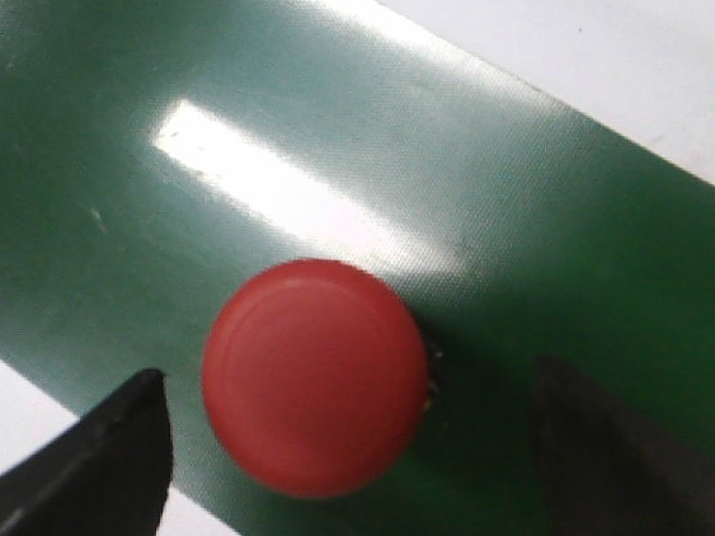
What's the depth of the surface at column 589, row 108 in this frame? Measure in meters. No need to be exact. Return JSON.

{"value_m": 0.24}

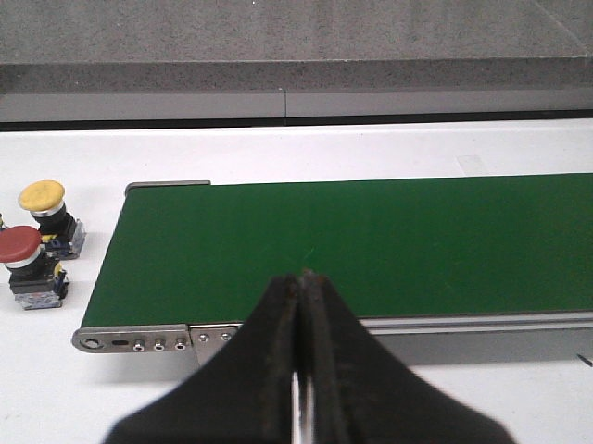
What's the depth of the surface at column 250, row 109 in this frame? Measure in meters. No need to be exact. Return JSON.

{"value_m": 0.61}

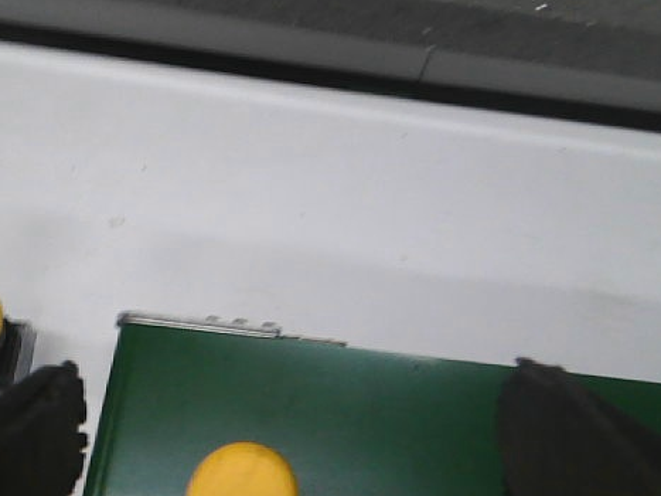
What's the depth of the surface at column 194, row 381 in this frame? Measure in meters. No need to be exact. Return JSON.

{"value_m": 0.32}

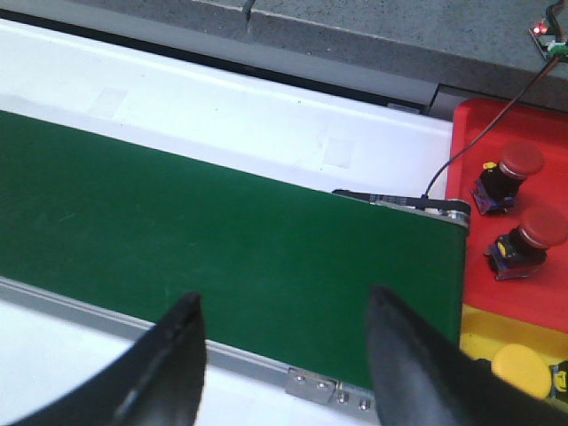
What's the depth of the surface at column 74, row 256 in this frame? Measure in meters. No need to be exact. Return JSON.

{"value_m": 0.33}

